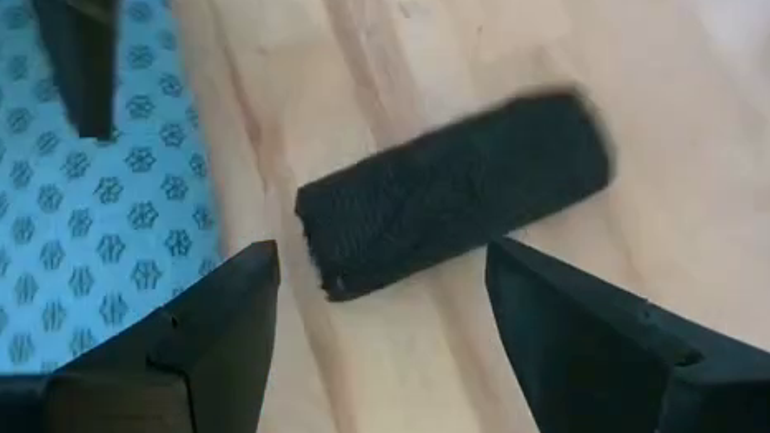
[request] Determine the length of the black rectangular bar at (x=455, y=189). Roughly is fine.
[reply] 5 inches.
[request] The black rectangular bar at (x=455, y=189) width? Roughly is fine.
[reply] 2 inches.
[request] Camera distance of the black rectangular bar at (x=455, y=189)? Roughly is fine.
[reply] 7 inches.
